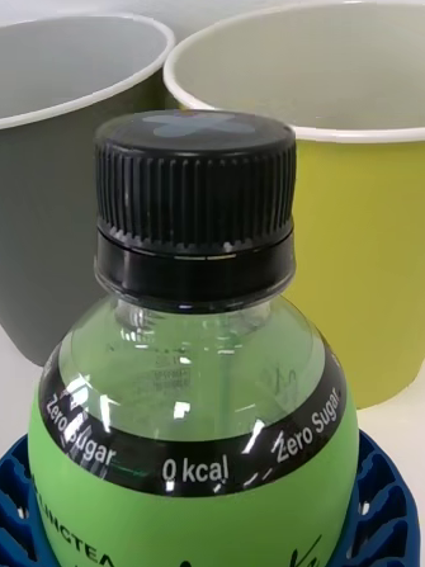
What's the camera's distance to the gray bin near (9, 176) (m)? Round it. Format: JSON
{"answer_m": 0.26}

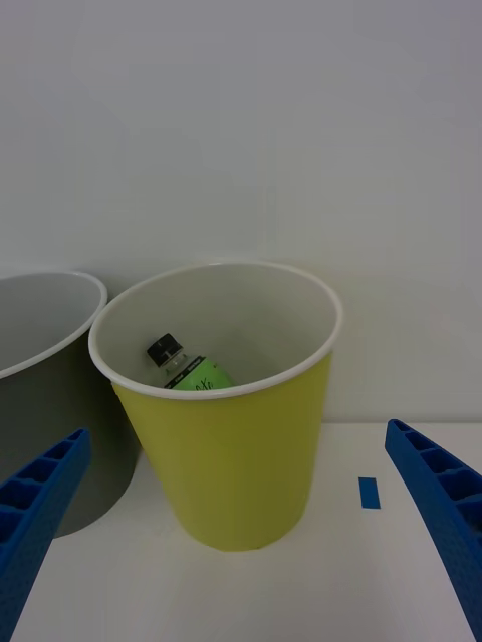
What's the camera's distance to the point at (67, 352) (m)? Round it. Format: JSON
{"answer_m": 0.32}

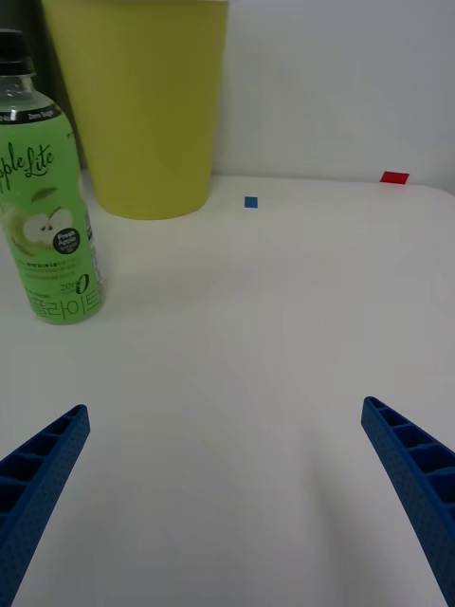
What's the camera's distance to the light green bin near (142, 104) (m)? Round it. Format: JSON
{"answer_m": 0.39}

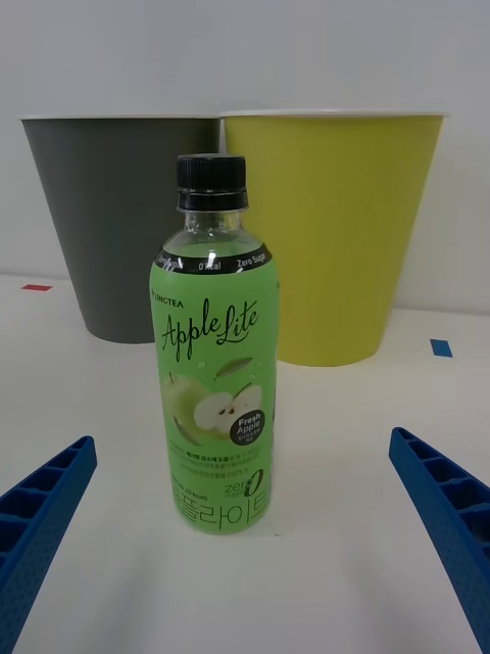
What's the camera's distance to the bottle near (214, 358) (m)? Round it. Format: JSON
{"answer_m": 0.18}

